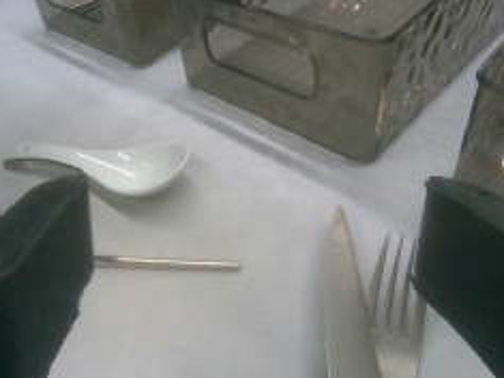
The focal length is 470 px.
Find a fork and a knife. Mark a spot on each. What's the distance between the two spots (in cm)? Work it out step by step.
Fork: at (397, 318), depth ~ 19.2 cm
Knife: at (352, 368), depth ~ 17.0 cm
Gap across the image ~ 2.8 cm
Depth gap = 19.2 - 17.0 = 2.2 cm
Distance = sqrt(gap across the image**2 + depth gap**2) = sqrt(2.8**2 + 2.2**2) = 3.6 cm
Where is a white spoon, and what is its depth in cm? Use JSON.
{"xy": [134, 172], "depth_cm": 27.6}
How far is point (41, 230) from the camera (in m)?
0.075
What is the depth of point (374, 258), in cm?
21.5
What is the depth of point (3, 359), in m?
0.066
